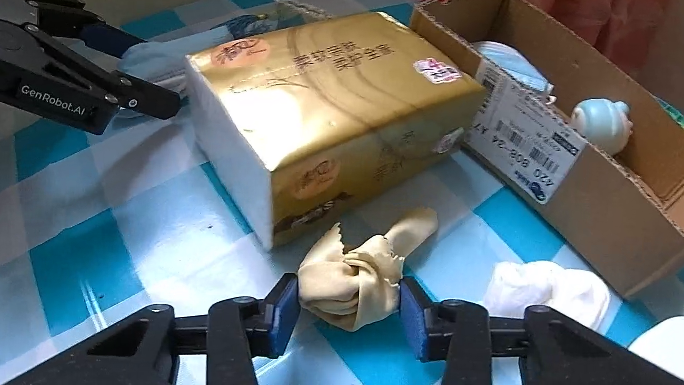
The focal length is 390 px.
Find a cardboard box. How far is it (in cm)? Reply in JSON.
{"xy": [312, 118], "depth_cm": 15.8}
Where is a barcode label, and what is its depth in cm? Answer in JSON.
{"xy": [537, 156], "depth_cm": 20.5}
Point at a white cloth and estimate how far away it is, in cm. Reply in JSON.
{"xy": [578, 294], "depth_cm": 15.6}
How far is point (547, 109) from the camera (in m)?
0.19
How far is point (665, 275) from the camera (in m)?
0.16
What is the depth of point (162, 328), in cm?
7.8
